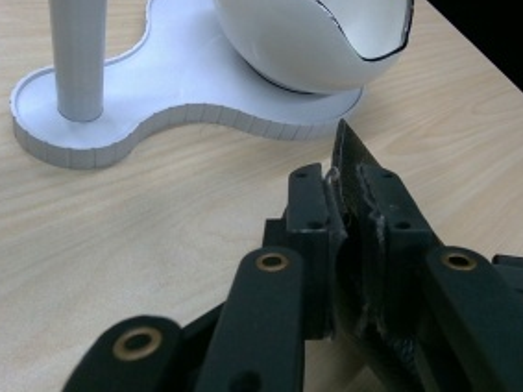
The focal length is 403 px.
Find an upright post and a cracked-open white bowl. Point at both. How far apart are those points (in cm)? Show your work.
Upright post: pixel (78, 32), depth ~ 15.8 cm
Cracked-open white bowl: pixel (315, 11), depth ~ 20.1 cm
Gap across the image ~ 9.8 cm
Depth gap = 20.1 - 15.8 = 4.3 cm
Distance = sqrt(gap across the image**2 + depth gap**2) = sqrt(9.8**2 + 4.3**2) = 10.7 cm
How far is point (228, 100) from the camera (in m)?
0.242
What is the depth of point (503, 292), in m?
0.061
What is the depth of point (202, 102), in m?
0.233
